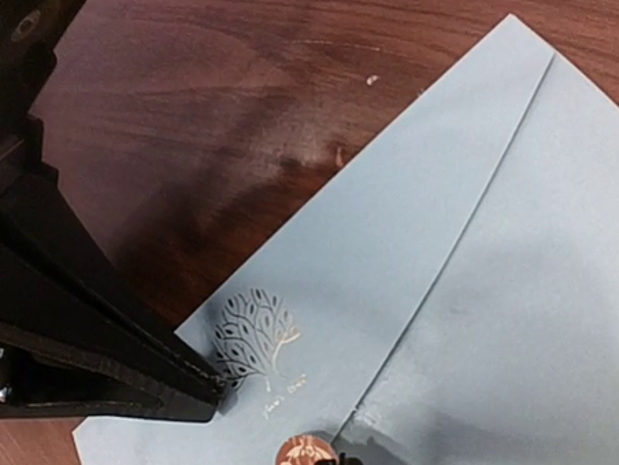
Prompt: Depth comparison between the spot at (62, 40) and the spot at (280, 292): which is farther? Reply in plain English.
Response: The spot at (62, 40) sits farther back.

Prompt: How far from the spot at (65, 103) is the spot at (559, 216)? Give it in cm. Reply in plain English.
Response: roughly 23.3 cm

Prompt: Estimate, in the real 3D scene, the distance from the spot at (62, 40) to the spot at (139, 371). Give it in cm. Reply in plain English.
Response: Looks like 22.8 cm.

Prompt: I'm trying to tell which is farther from the camera, the spot at (65, 103) or the spot at (139, 371). Reply in plain English.
Response: The spot at (65, 103), it's more distant.

Prompt: Distance of the spot at (559, 216) from the lens? Give it in cm. Reply in plain English.
Response: It's about 9.3 cm away.

Prompt: please estimate depth for the spot at (128, 56)
Give it in cm. Reply in plain English.
Response: 19.1 cm, roughly.

